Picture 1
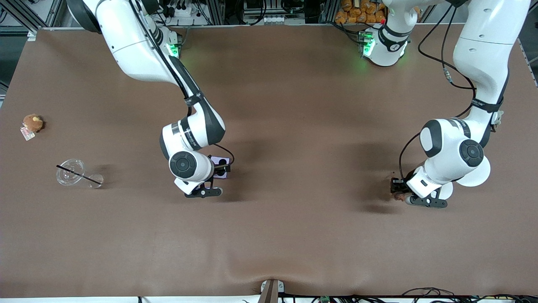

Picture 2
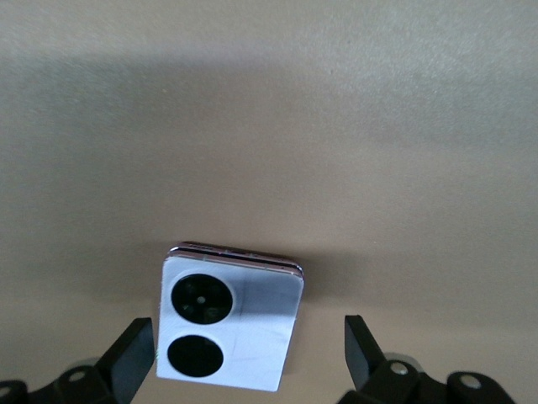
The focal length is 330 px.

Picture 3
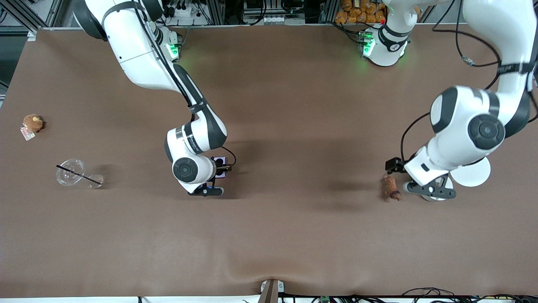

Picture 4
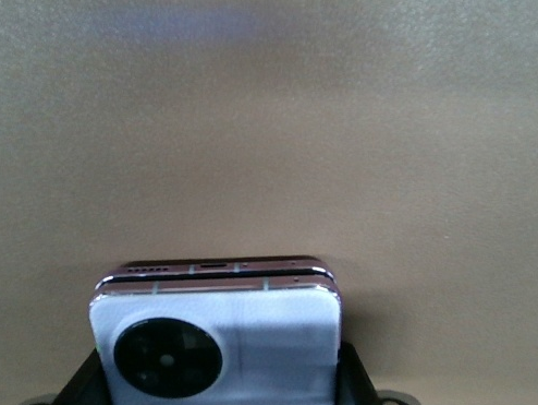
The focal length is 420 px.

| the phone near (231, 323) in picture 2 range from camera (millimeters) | 176 |
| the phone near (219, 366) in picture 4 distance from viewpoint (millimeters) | 126 |
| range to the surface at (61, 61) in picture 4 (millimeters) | 106 |
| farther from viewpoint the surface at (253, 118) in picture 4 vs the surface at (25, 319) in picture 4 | surface at (25, 319) in picture 4 |
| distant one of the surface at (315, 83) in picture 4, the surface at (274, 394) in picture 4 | surface at (274, 394) in picture 4 |
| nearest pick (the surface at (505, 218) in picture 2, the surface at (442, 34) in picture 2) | surface at (442, 34) in picture 2 |
